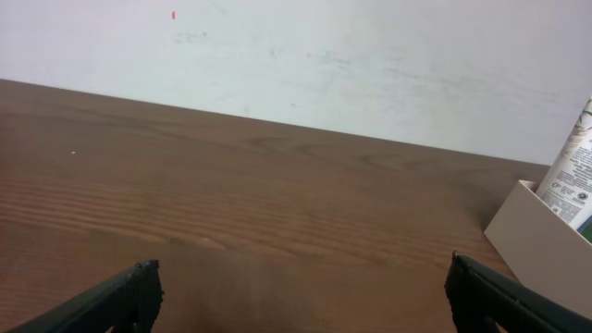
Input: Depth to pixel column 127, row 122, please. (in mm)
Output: approximately 497 millimeters
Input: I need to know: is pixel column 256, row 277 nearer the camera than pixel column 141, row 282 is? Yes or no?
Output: no
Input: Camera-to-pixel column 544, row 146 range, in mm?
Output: approximately 655 millimeters
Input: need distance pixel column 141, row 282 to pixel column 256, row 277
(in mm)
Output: approximately 217 millimeters
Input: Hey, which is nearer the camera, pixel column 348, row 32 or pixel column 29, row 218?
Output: pixel column 29, row 218
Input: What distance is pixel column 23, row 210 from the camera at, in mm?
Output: approximately 306 millimeters
